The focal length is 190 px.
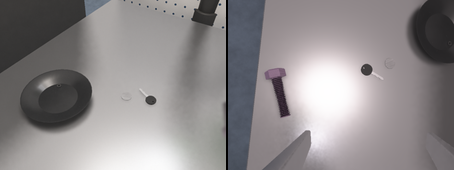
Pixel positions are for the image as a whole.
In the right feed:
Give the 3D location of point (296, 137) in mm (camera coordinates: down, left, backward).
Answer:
(102, 86, -378)

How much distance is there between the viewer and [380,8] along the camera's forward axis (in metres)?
0.430

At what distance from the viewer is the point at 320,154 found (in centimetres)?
38.5

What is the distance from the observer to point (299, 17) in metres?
0.393

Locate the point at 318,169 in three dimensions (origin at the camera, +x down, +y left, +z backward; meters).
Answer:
(0.168, 0.043, -0.383)

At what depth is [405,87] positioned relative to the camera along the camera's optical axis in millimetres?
431

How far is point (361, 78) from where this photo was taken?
0.411m

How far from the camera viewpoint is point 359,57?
16.26 inches

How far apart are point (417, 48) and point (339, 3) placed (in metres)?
0.212

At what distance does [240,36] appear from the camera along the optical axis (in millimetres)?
948

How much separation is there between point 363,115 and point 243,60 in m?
0.764

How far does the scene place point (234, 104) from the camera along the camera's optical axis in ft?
3.038

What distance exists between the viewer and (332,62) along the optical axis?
400mm

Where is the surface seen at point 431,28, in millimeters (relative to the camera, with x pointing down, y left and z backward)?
(-138, -226, -449)
